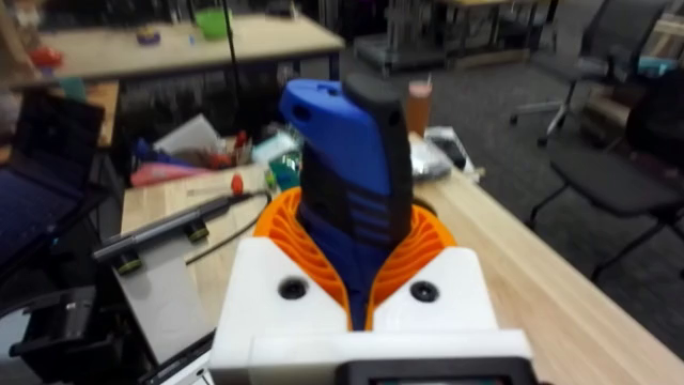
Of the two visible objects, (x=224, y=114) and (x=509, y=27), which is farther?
(x=509, y=27)

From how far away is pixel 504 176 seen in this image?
2.355m

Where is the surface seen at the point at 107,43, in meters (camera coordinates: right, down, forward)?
(-1.377, -0.827, 2.244)

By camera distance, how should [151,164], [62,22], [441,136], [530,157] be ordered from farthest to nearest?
[62,22] → [530,157] → [441,136] → [151,164]

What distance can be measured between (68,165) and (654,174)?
81.26 inches

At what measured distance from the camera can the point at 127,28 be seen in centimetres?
247.2

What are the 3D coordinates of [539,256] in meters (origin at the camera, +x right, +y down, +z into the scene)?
(0.356, 0.128, 0.722)

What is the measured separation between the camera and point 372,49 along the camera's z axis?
4.082 metres

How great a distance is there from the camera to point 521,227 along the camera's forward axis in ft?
2.593

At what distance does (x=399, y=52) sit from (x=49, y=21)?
355.6 centimetres

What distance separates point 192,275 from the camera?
697mm

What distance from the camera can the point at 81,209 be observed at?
0.824 m

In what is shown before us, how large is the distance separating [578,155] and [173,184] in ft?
5.563

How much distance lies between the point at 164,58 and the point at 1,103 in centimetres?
82.4

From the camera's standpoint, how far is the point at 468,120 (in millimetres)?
2975

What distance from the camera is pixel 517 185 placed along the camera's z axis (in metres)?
2.291

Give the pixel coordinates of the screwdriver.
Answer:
(353,160)
